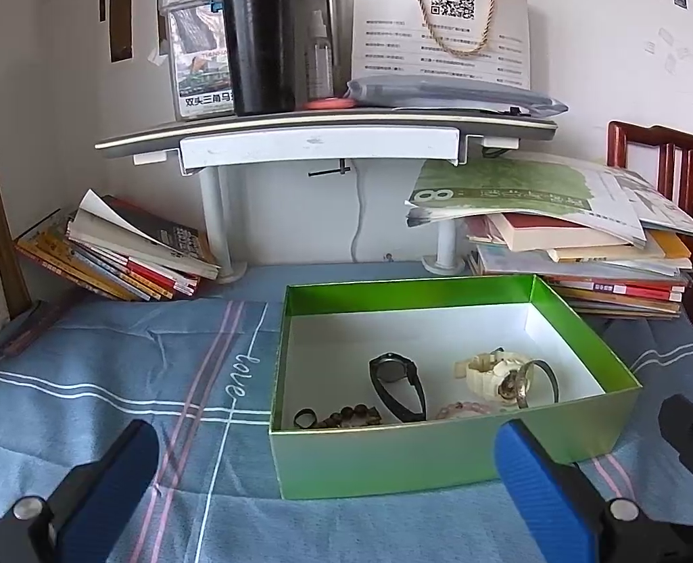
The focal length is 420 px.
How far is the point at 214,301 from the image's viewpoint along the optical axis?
0.514 metres

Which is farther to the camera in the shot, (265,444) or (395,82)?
(395,82)

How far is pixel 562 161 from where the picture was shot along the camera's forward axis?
0.505m

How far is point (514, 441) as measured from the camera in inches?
3.90

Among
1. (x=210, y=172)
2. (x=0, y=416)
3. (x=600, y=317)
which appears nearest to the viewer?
(x=0, y=416)

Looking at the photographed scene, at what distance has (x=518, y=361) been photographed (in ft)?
1.217

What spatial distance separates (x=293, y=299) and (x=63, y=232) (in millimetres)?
388

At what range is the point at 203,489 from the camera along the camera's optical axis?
0.890ft

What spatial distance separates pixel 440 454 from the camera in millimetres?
251

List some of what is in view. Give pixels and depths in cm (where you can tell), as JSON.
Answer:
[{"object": "black flask", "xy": [259, 44], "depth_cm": 35.7}, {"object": "pink bead bracelet", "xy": [464, 409]}, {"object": "dark bead bracelet", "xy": [349, 416]}, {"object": "cream watch", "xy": [487, 374], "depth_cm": 34.3}, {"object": "thin bangle", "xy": [545, 379]}, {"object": "small white shelf", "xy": [325, 136], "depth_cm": 33.5}]

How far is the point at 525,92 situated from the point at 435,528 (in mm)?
416

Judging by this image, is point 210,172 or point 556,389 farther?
point 210,172

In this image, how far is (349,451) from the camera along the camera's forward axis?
0.798 feet

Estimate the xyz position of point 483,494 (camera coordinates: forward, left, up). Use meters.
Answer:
(0.263, -0.102, -0.153)

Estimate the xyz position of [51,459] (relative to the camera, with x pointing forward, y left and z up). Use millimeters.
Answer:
(276, 263, -157)

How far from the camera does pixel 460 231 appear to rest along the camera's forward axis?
2.003ft

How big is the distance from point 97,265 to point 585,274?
0.637 m

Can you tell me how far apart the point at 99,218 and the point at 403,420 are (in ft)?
1.470
